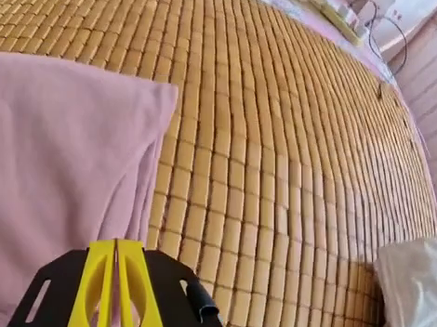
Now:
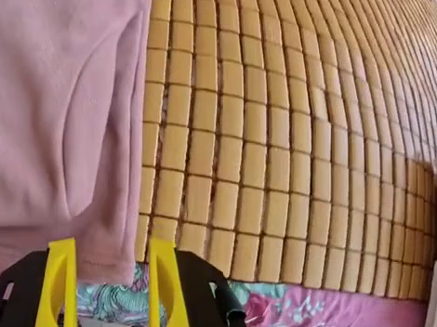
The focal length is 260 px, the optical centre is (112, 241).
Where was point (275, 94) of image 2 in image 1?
[249, 212]
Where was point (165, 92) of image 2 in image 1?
[166, 202]
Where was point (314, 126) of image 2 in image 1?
[276, 239]
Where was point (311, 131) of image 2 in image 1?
[273, 243]
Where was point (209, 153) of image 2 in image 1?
[194, 258]
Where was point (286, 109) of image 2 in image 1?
[256, 225]
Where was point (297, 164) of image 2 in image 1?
[259, 270]
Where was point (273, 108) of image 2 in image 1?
[246, 224]
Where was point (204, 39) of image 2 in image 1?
[201, 160]
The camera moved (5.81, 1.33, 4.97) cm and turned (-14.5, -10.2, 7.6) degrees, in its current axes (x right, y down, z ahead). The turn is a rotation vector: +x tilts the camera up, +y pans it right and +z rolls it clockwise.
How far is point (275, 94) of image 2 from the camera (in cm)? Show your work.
Same point in image 1: (249, 212)
Lens distortion: too large to triangulate
Estimated depth ~ 22.9 cm
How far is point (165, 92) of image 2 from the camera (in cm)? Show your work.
Same point in image 1: (166, 202)
Lens distortion: too large to triangulate
Estimated depth ~ 24.8 cm
